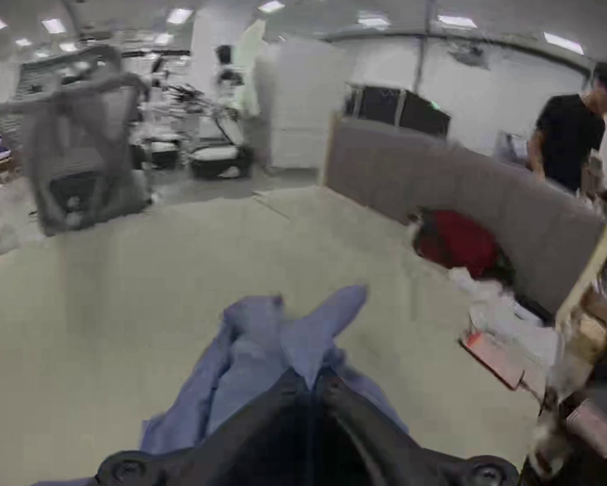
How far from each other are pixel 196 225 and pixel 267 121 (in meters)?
2.507

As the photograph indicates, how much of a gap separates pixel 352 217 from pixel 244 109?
9.639 ft

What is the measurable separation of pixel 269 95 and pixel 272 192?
222.7 cm

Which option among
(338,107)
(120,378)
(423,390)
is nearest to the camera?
(120,378)

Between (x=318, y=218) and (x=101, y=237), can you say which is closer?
(x=101, y=237)

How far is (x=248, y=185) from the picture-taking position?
2725 mm

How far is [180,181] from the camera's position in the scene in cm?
268.3

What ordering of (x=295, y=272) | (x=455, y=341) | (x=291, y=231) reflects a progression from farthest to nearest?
(x=291, y=231) > (x=295, y=272) > (x=455, y=341)

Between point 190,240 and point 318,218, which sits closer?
point 190,240

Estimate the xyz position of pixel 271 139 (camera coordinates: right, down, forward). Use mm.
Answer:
(-391, -1263, 2951)

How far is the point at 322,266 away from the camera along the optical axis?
628 mm

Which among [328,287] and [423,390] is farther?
[328,287]

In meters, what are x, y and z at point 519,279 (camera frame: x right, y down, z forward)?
(0.649, 0.096, 0.580)

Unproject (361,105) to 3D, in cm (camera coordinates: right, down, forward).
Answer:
(98.2, -237.7, 393.5)

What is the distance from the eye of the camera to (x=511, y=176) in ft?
1.862

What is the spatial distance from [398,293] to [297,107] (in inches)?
116.34

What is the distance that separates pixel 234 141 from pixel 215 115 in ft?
1.283

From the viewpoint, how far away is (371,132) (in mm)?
908

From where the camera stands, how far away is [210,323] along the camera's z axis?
42.3 cm

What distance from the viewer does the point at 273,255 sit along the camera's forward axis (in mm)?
647

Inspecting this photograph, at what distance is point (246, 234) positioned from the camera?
724 mm

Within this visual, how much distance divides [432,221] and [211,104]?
8.322 feet

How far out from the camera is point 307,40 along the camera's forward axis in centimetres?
245.1
